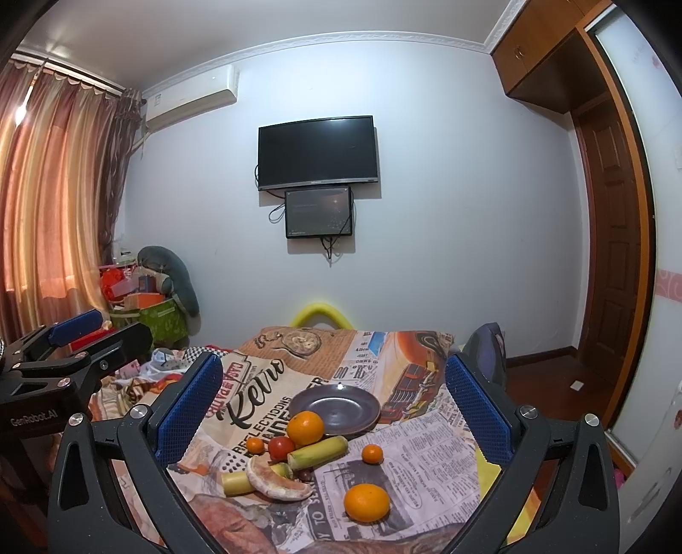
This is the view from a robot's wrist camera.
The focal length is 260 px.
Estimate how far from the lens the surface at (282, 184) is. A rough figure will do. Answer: About 58in
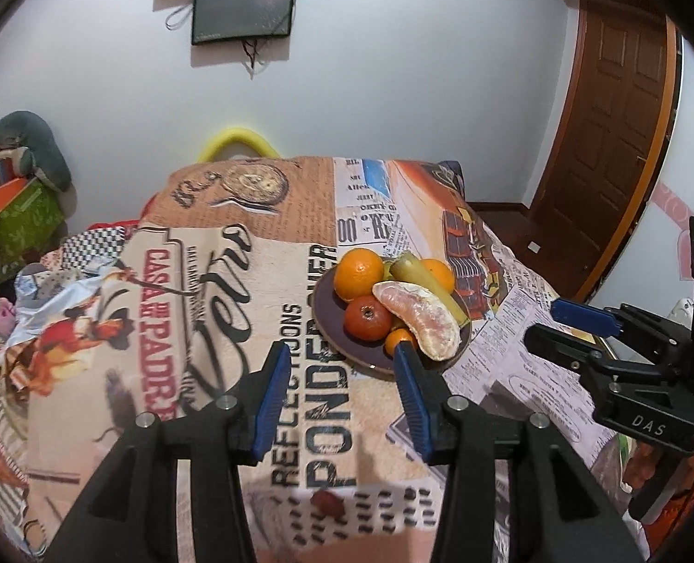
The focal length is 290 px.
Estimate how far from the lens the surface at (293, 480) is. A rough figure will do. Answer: About 7in
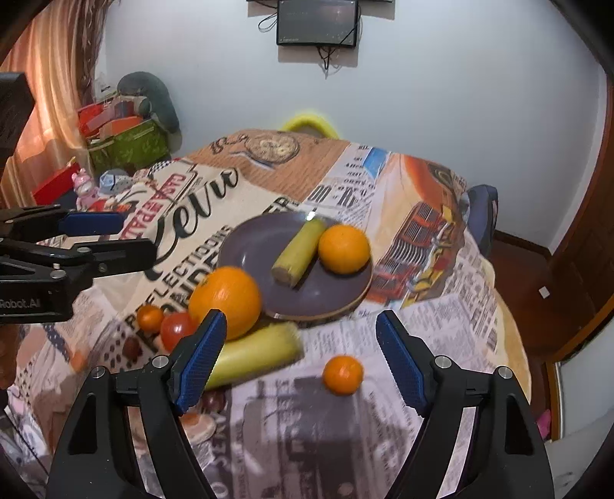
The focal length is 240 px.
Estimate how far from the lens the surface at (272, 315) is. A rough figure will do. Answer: About 9in
